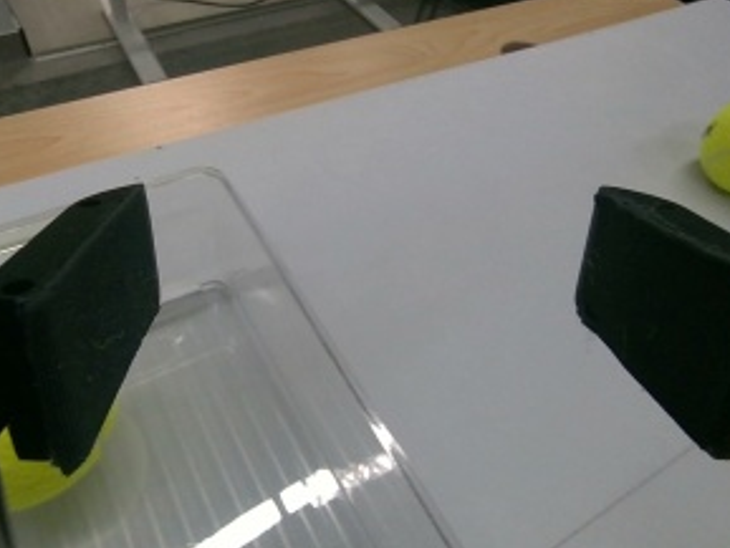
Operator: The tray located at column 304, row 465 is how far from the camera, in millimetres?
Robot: 227
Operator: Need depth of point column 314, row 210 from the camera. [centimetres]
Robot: 32.2
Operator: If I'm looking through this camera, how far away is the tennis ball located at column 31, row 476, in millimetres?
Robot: 174
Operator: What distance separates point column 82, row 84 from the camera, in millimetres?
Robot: 1481
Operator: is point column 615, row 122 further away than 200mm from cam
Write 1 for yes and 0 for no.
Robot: 1
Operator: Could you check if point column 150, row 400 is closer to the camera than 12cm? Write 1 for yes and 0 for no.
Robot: 0
